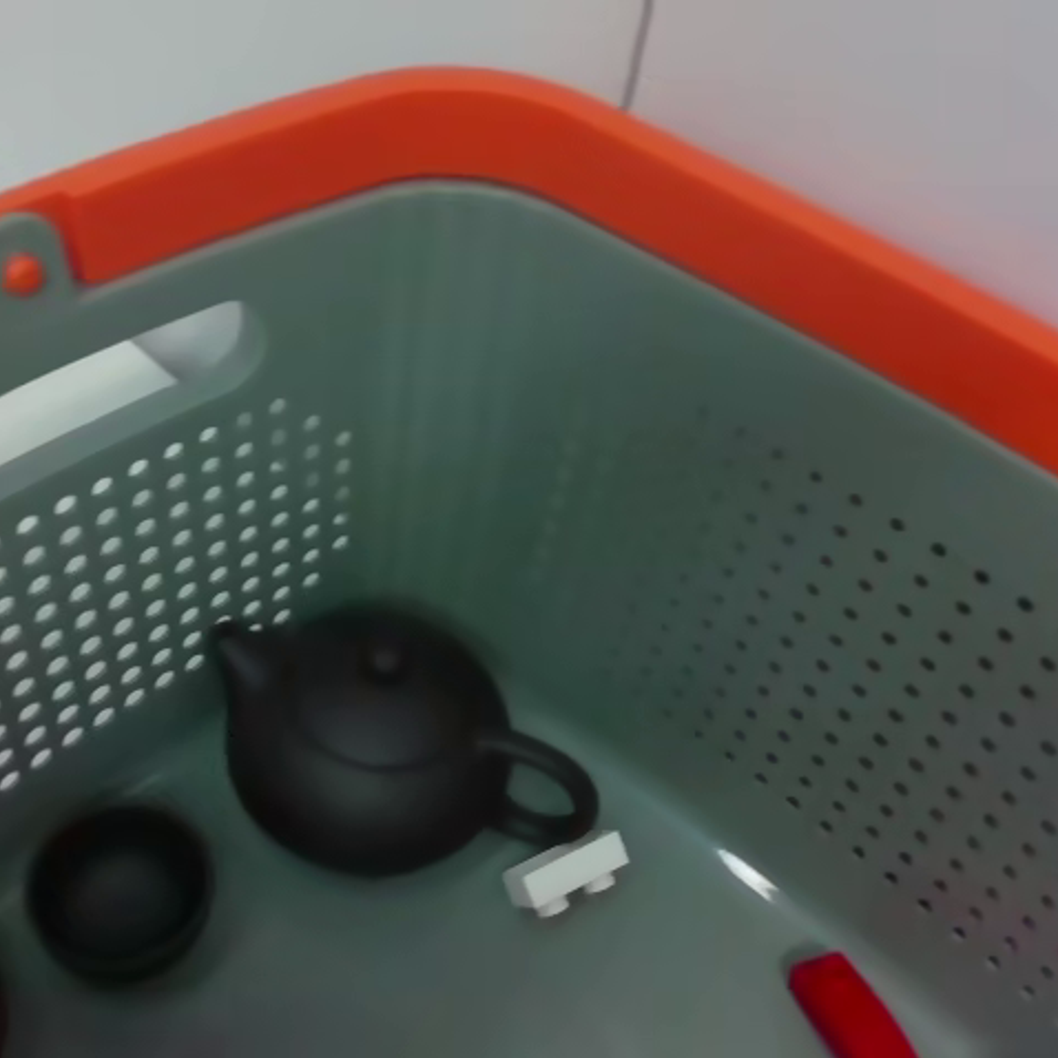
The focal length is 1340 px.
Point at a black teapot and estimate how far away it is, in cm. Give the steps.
Location: (372, 742)
Edge pixels: (391, 610), (423, 863)
Size in pixels = √((423 - 391)² + (863 - 610)²) = 255 px
Physical size ≈ 7.1 cm
Distance from the camera = focal length · physical size / size in pixels = 1340 · 7.1 / 255 = 37.3 cm
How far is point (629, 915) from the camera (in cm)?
38.1
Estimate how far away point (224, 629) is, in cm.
38.1
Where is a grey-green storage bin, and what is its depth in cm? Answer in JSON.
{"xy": [563, 388], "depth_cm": 34.4}
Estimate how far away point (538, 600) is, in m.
0.398
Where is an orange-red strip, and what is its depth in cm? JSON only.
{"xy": [164, 198], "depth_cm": 28.3}
